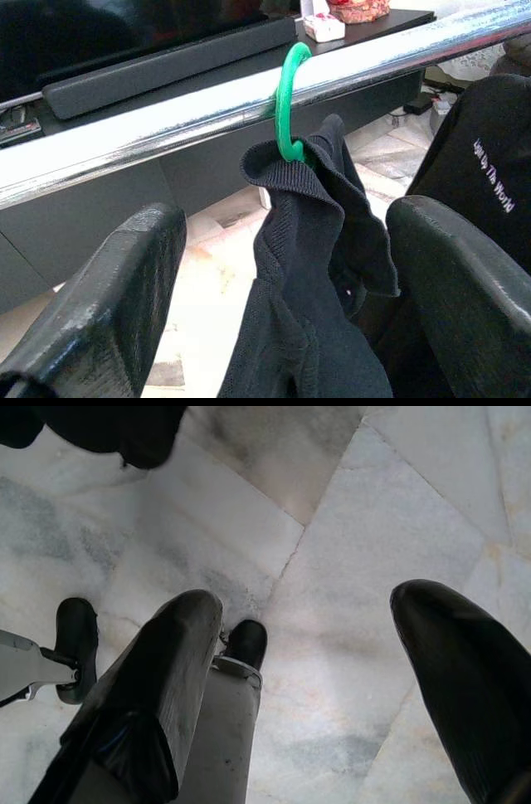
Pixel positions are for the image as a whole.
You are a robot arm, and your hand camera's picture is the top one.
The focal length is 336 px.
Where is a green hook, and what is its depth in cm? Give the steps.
Pixel: (288, 99)
Endpoints: (287, 161), (295, 43)
Span in pixels = √((295 - 287)² + (161 - 43)²) = 118 px
Physical span ≈ 4.8 cm
Depth = focal length · physical span / span in pixels = 336 · 4.8 / 118 = 13.7 cm
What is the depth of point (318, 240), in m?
0.14
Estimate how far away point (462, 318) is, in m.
0.07
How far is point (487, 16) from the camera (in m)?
0.16
